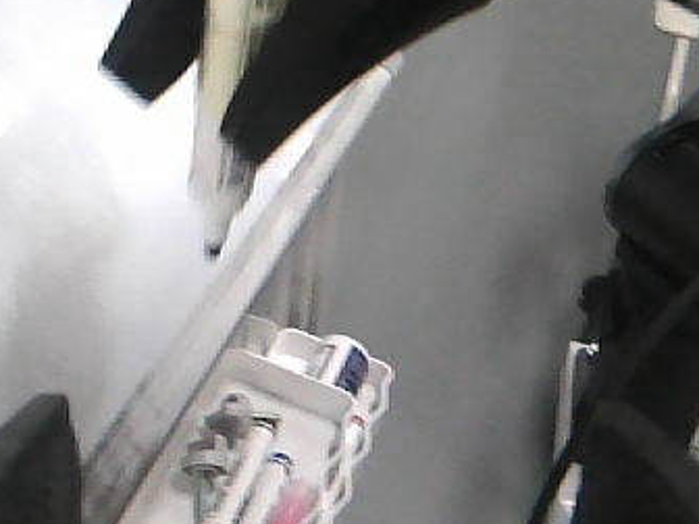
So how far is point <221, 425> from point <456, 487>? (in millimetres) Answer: 1005 mm
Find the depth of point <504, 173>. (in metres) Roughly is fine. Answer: 2.11 m
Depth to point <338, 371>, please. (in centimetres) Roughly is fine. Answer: 68 cm
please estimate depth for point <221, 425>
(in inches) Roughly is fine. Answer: 22 in
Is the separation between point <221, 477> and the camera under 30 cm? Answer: No
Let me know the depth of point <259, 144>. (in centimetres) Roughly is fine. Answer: 20 cm
